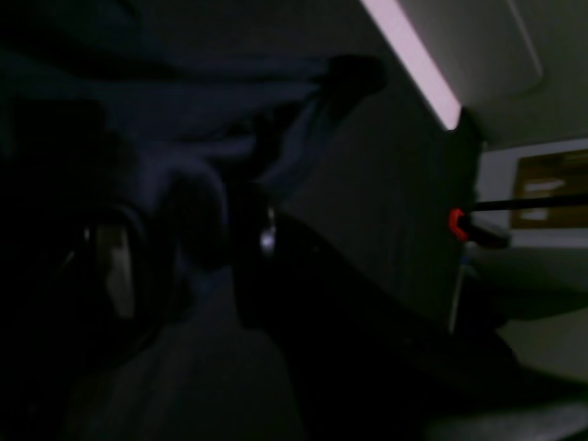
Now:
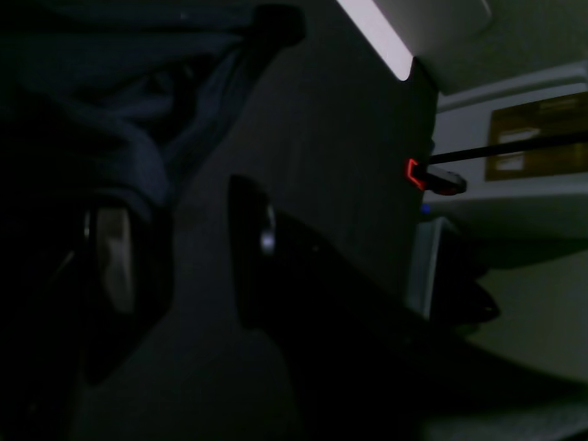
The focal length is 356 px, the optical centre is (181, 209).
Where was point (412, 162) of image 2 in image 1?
[459, 212]
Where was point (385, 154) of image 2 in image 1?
[431, 202]
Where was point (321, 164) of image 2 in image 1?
[372, 209]
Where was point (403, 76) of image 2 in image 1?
[451, 126]
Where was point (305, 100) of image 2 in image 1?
[361, 146]
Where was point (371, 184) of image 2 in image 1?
[416, 232]
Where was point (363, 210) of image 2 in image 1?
[408, 257]
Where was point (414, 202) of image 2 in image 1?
[455, 251]
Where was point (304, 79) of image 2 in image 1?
[361, 126]
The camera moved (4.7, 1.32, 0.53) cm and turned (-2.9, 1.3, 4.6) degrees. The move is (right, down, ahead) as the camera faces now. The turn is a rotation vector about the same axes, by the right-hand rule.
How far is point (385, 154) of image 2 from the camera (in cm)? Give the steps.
In image 1: (431, 202)
Lens distortion: small
Without the rotation = (431, 202) rotated by (2.9, -1.3, -4.6) degrees = (418, 165)
Disparity in x = 418 − 385 = 33 px
Pixels from centre = 418 − 181 = 237 px
Depth = (focal length × move right − pixels from centre × move ahead) ÷ disparity = (356 × 4.7 − 237 × 0.53) ÷ 33 = (1673.2 − 125.61) ÷ 33 = 1547.59 ÷ 33 = 46.9 cm
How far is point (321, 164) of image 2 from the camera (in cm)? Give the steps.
In image 1: (372, 209)
Lens distortion: small
Without the rotation = (372, 209) rotated by (2.9, -1.3, -4.6) degrees = (361, 176)
Disparity in x = 361 − 321 = 40 px
Pixels from centre = 361 − 181 = 180 px
Depth = (focal length × move right − pixels from centre × move ahead) ÷ disparity = (356 × 4.7 − 180 × 0.53) ÷ 40 = (1673.2 − 95.4) ÷ 40 = 1577.8 ÷ 40 = 39.4 cm
